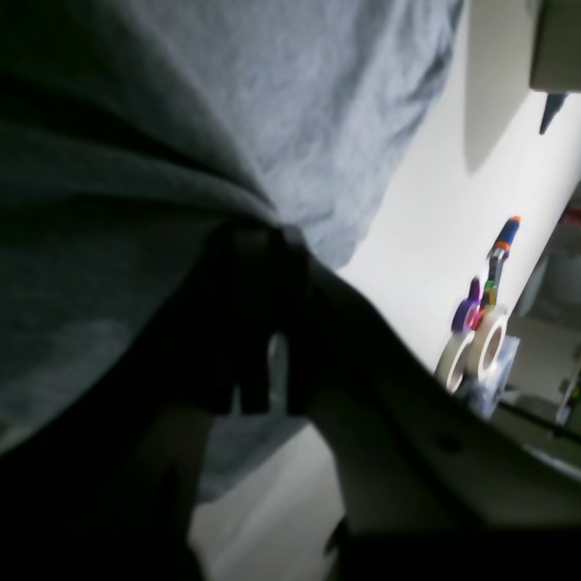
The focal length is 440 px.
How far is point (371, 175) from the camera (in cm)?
27.9
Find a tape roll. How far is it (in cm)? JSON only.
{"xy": [491, 333], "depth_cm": 72.5}
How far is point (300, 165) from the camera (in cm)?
22.7
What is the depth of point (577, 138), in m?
1.085
